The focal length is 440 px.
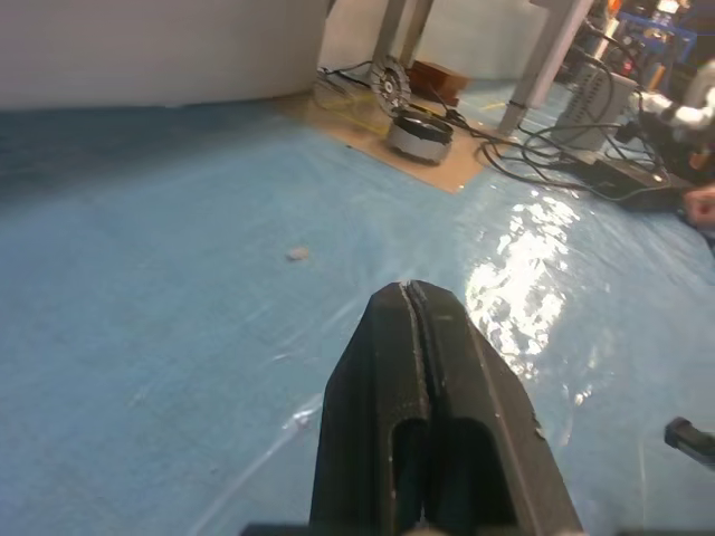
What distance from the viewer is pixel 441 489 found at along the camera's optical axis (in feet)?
0.21

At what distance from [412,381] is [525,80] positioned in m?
0.84

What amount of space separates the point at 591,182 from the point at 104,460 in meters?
0.76

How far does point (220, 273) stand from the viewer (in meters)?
0.29

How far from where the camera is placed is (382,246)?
37.4cm

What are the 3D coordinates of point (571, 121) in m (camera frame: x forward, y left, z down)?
(0.833, -0.406, -0.282)

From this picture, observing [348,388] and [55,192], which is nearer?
[348,388]

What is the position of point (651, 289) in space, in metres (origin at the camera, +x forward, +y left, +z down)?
(0.457, -0.307, 0.022)

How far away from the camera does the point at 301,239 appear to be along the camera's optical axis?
0.35m

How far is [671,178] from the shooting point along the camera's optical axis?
2.378 feet

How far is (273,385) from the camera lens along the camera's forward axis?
233 millimetres

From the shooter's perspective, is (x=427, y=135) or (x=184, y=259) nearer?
(x=184, y=259)

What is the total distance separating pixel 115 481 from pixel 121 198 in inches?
9.04

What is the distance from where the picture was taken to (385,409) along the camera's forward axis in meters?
0.06

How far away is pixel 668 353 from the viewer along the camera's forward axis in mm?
363

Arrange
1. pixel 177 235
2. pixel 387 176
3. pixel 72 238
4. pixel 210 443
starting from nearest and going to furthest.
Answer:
pixel 210 443 → pixel 72 238 → pixel 177 235 → pixel 387 176

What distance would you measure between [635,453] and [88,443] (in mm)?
291

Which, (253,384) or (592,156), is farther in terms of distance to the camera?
(592,156)

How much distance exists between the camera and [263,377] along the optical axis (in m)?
0.23

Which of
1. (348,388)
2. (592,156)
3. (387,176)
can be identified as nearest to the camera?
(348,388)

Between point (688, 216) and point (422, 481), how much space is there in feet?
2.62

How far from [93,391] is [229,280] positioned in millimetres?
106

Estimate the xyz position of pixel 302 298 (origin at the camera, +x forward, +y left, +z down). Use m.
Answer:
(0.293, 0.037, 0.020)
